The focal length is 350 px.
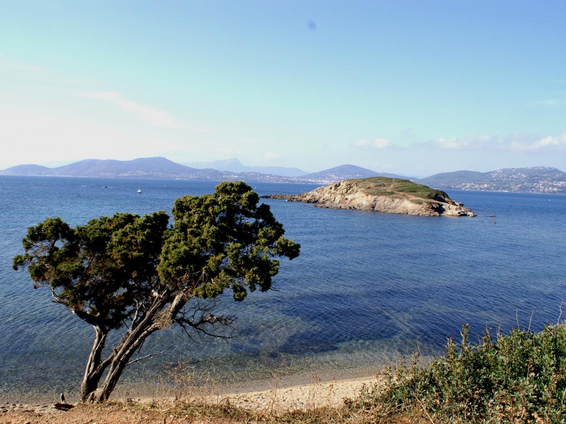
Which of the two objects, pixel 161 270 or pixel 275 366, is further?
pixel 275 366

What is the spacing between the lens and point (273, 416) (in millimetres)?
11753

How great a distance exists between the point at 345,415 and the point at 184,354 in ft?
51.7

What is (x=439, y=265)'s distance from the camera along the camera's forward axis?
49825 millimetres

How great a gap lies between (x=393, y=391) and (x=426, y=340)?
16.7 m

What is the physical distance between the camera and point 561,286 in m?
41.6

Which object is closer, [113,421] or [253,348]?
[113,421]

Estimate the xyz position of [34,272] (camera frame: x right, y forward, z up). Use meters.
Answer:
(-12.17, 17.38, -2.99)

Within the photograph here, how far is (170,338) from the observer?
26.6 metres

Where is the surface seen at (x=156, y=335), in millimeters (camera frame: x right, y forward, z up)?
(-9571, 26913, -9366)

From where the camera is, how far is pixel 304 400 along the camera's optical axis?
61.4ft

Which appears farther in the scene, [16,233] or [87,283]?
[16,233]

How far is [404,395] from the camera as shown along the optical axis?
12372 mm

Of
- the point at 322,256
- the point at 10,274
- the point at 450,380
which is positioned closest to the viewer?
the point at 450,380

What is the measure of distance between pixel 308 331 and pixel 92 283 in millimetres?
16823

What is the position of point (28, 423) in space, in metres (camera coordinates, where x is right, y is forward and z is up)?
(-9.29, 12.96, -7.74)

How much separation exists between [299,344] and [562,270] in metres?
44.1

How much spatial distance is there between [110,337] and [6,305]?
11603 millimetres

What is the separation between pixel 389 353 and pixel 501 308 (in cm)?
1570

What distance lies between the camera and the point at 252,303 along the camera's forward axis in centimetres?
3410

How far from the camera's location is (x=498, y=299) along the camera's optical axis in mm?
36604

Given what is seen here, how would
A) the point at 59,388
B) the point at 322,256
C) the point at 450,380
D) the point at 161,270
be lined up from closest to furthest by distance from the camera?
1. the point at 450,380
2. the point at 161,270
3. the point at 59,388
4. the point at 322,256

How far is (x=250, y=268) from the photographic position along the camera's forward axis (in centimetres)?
1708
